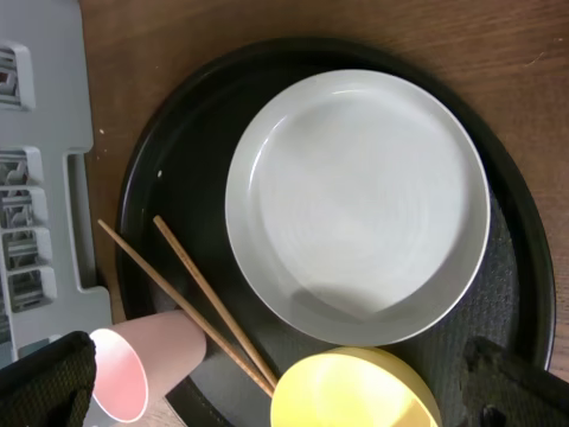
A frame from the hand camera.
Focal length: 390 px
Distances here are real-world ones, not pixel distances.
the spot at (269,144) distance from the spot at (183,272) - 15.7 cm
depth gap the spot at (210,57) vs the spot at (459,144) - 10.5 cm
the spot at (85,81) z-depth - 41.0 cm
